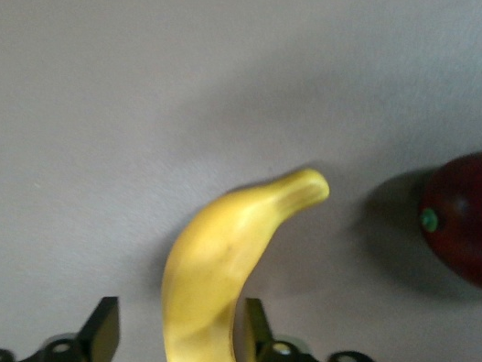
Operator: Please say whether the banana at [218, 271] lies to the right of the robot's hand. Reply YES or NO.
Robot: YES
